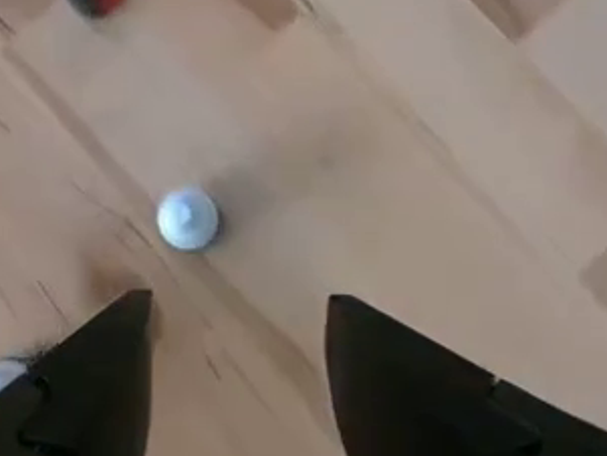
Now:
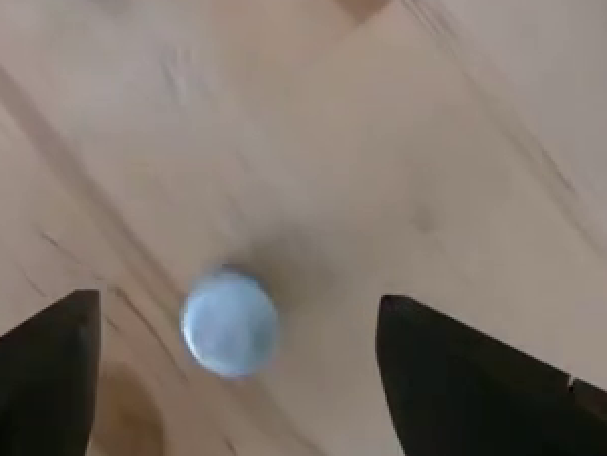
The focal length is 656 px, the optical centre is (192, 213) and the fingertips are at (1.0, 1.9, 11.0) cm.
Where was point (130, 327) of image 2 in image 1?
[135, 245]
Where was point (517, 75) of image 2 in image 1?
[387, 59]
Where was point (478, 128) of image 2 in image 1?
[362, 96]
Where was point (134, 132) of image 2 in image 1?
[130, 114]
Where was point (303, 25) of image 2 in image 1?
[238, 37]
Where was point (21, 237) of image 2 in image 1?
[59, 188]
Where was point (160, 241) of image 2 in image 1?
[150, 184]
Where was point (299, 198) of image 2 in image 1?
[241, 148]
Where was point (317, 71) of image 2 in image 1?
[249, 66]
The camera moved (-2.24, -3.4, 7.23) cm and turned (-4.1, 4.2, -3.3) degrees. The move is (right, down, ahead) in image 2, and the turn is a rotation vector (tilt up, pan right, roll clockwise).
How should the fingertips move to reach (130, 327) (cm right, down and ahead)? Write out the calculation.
Match in image 1: (135, 245)
Lens distortion: small
Without the rotation = (135, 245) rotated by (4.1, -4.2, 3.3) degrees = (86, 193)
Shift in y = 193 - 327 = -134 px
Pixels from centre = 193 - 213 = -20 px
Depth = (focal length * move down - pixels from centre * move ahead) / shift = (656 * (-3.4) - (-20) * 7.23) / (-134) = (-2230.4 - (-144.6)) / (-134) = -2085.8 / (-134) = 15.6 cm
Right of the camera = (x - centre x) * depth / focal length = (130 - 192) * 15.6 / 656 = -1.5 cm
Down from the camera = (y - centre y) * depth / focal length = (327 - 213) * 15.6 / 656 = 2.7 cm
Offset = (right, down, depth) - fingertips = (-1.5, 2.7, 15.6) - (1.0, 1.9, 11.0) = (-2.5, 0.8, 4.6) cm
Between the fingers? no
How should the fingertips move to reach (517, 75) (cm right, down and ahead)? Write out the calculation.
Match in image 1: (387, 59)
Lens distortion: small
Without the rotation = (387, 59) rotated by (4.1, -4.2, 3.3) degrees = (349, 22)
Shift in x = 349 - 517 = -168 px
Pixels from centre = 349 - 192 = 157 px
Depth = (focal length * move right - pixels from centre * move ahead) / shift = (656 * (-2.24) - 157 * 7.23) / (-168) = (-1469.44 - 1135.11) / (-168) = -2604.55 / (-168) = 15.5 cm
Right of the camera = (x - centre x) * depth / focal length = (517 - 192) * 15.5 / 656 = 7.7 cm
Down from the camera = (y - centre y) * depth / focal length = (75 - 213) * 15.5 / 656 = -3.3 cm
Offset = (right, down, depth) - fingertips = (7.7, -3.3, 15.5) - (1.0, 1.9, 11.0) = (6.7, -5.2, 4.5) cm
Between the fingers? no
